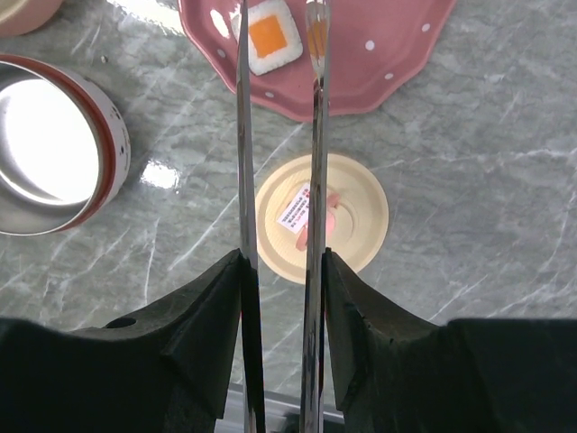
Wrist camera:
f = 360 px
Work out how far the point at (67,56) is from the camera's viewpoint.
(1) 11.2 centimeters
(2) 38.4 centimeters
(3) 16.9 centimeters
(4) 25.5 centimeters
(4) 25.5 centimeters

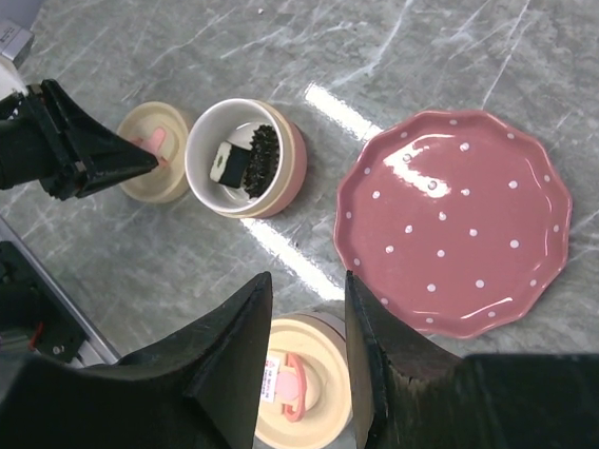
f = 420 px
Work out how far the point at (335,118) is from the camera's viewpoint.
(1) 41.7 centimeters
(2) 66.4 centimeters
(1) 41.7 centimeters

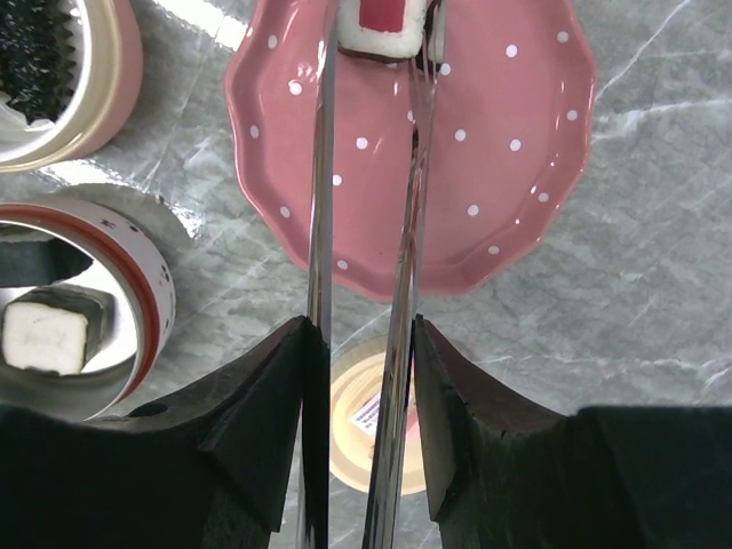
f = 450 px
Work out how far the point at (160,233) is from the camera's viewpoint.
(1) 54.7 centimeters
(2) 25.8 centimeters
(2) 25.8 centimeters

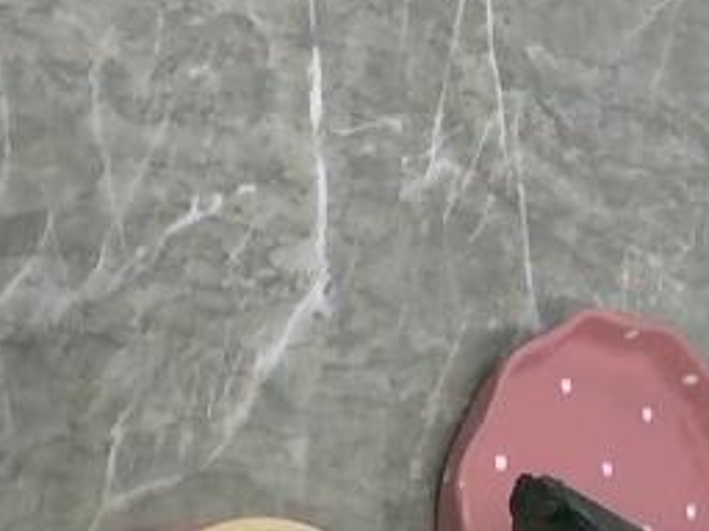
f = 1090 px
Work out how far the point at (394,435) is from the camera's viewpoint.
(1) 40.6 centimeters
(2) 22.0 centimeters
(1) 40.6 centimeters

